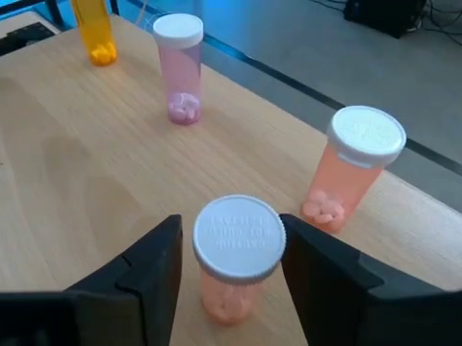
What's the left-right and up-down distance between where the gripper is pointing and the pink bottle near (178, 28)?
2 cm left / 7 cm up
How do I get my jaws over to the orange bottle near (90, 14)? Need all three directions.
9 cm left / 8 cm up / 15 cm forward
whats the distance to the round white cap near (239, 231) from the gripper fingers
2 cm
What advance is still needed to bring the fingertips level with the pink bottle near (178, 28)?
8 cm
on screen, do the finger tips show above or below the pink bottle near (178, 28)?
below
